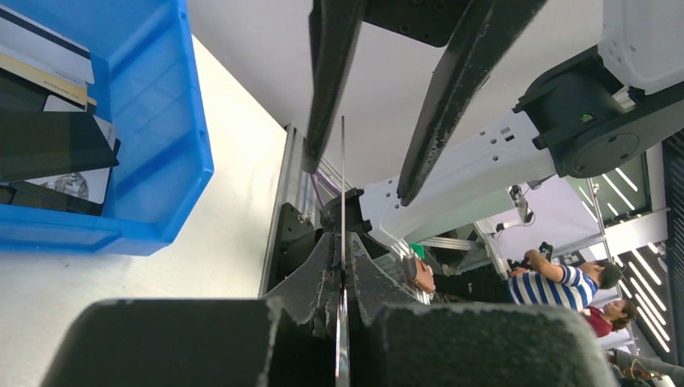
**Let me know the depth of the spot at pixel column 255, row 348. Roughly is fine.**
0.03 m

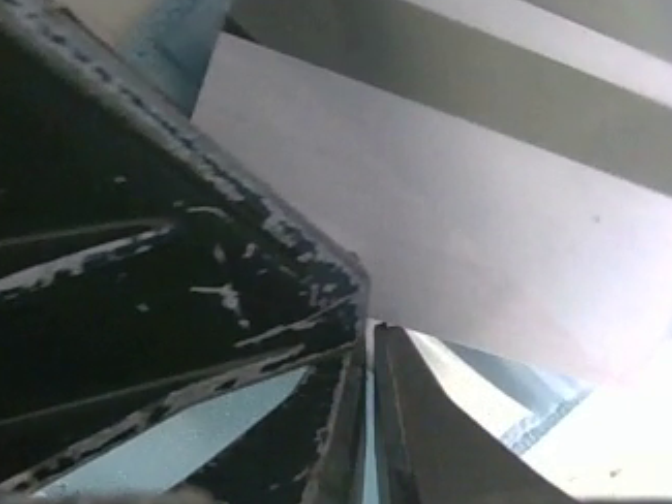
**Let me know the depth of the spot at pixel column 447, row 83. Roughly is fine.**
0.13 m

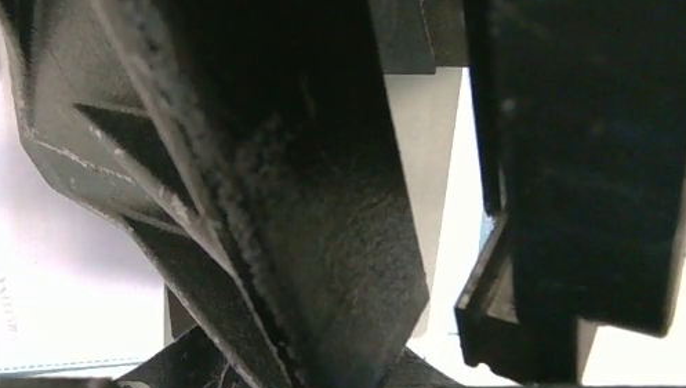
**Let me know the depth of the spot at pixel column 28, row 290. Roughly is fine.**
0.14 m

